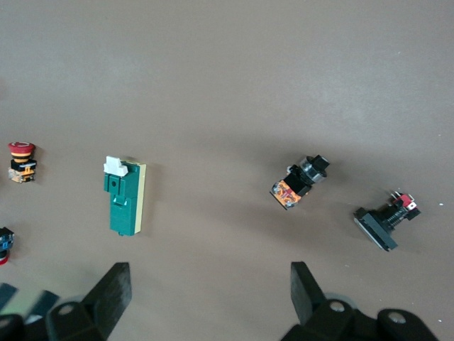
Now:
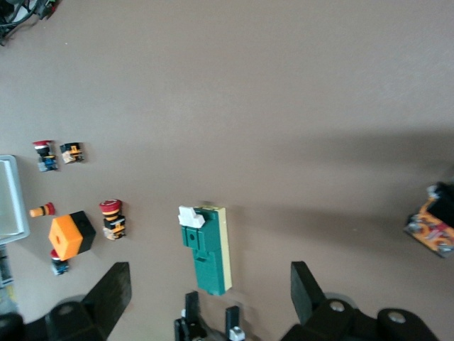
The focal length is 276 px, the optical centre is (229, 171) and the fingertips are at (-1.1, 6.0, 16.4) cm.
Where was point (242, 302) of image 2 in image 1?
[147, 244]
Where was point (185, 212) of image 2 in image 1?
[112, 161]
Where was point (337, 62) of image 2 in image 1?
[251, 71]
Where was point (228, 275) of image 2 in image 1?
[138, 221]
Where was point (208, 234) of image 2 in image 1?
[129, 183]
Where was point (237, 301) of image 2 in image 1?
[143, 243]
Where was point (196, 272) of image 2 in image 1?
[111, 215]
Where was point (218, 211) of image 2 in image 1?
[140, 166]
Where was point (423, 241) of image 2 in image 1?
[279, 199]
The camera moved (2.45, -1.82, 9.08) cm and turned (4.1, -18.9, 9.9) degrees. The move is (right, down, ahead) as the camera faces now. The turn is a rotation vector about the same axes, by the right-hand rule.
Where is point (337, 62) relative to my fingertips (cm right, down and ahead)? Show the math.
Match in image 1: (251, 71)
Lens distortion: small, but the point shifts too little to triangulate reliably
Depth by eye ≈ 25.9 cm
Right of the camera ≈ 10.3 cm
Down from the camera ≈ -10.3 cm
From the fingertips = (right, down, depth) − fingertips = (10.3, -10.3, 25.9) − (-1.1, 6.0, 16.4) = (11.4, -16.3, 9.5) cm
Is that point where the fingertips would close? no
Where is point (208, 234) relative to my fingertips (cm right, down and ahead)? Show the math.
Match in image 1: (129, 183)
Lens distortion: small
Corrected for the turn = (129, 183) rotated by (-4.1, 18.9, -9.9) degrees = (228, 210)
Parallax in y = 210 − 234 = -24 px
Pixels from centre = 210 − 171 = 39 px
Depth = (focal length × move down − pixels from centre × move ahead) ÷ parallax = (276 × (-1.82) − 39 × 9.08) ÷ (-24) = (-502.32 − 354.12) ÷ (-24) = -856.44 ÷ (-24) = 35.7 cm
Right of the camera = (x − centre x) × depth ÷ focal length = (208 − 229) × 35.7 ÷ 276 = -2.7 cm
Down from the camera = (y − centre y) × depth ÷ focal length = (234 − 171) × 35.7 ÷ 276 = 8.1 cm
From the fingertips = (right, down, depth) − fingertips = (-2.7, 8.1, 35.7) − (-1.1, 6.0, 16.4) = (-1.6, 2.1, 19.3) cm
Is that point where the fingertips would close? no
